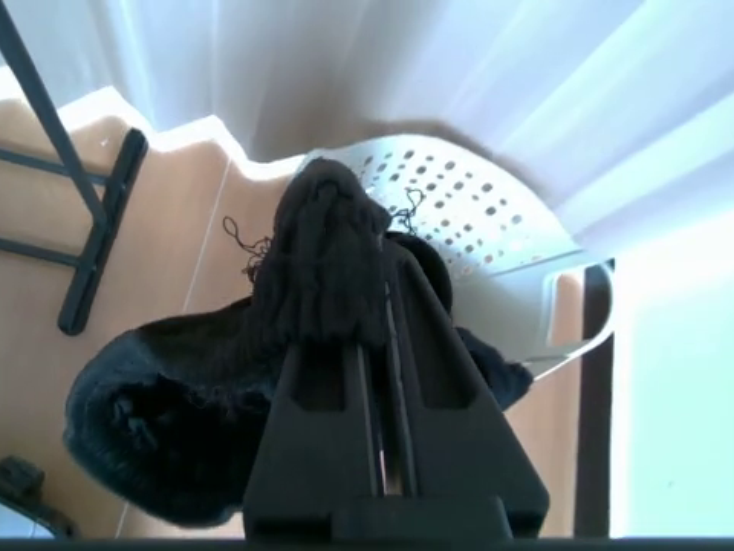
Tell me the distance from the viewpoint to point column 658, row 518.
852 mm
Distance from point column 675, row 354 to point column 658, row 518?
276 mm
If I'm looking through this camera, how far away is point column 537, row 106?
712 mm
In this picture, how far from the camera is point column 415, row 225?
962 mm
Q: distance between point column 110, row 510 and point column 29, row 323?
342 mm
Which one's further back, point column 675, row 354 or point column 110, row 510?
point column 675, row 354
